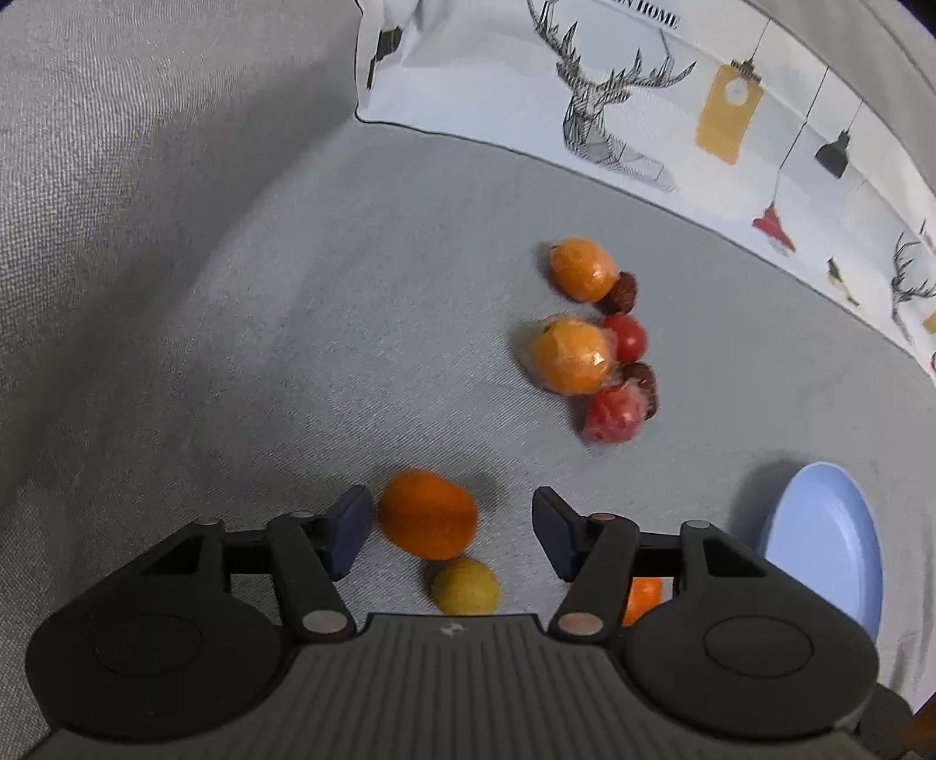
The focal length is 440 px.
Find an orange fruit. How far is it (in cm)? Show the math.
Location: (583, 268)
Edges: (553, 246), (610, 291)
Span in the image = sqrt((610 - 553)**2 + (291 - 246)**2) = 73 px
True span ~ 4.3 cm
Distance = focal length * true span / span in the image = 440 * 4.3 / 73 = 25.9 cm
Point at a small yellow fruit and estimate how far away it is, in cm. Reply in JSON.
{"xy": [466, 587], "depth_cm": 15.3}
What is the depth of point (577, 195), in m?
0.30
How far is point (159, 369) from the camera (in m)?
0.16
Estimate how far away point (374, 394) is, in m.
0.20
